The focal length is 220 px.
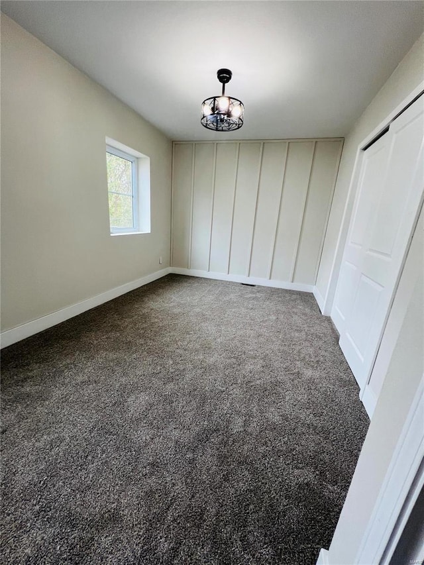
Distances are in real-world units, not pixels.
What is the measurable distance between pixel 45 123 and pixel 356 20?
2.51 metres

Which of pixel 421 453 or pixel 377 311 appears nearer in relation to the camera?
pixel 421 453

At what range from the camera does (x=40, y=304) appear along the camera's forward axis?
2.17 m

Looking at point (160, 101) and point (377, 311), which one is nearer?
point (377, 311)

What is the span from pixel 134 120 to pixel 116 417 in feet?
11.4

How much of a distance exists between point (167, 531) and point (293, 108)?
3.66m

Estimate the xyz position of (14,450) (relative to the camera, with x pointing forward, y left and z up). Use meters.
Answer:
(1.13, 0.99, -0.84)

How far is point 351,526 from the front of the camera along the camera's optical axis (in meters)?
0.61

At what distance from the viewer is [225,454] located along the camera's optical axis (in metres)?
1.18

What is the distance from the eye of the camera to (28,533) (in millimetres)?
848

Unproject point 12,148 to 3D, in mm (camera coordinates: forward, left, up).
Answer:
(1785, 1580, 1068)

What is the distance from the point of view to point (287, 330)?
257cm

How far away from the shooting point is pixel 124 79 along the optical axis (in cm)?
227

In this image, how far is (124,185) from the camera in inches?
133

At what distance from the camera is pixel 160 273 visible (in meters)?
4.38

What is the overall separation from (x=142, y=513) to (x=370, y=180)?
2915mm

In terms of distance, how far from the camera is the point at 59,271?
2.33m

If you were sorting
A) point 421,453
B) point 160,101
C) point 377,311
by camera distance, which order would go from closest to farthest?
point 421,453 → point 377,311 → point 160,101

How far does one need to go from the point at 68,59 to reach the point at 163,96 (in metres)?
0.91

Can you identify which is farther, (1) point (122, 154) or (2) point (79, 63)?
(1) point (122, 154)

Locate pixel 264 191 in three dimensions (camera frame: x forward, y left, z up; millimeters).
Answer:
(3863, -905, 1559)

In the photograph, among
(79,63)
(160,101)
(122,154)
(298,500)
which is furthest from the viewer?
(122,154)

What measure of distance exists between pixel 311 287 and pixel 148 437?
140 inches
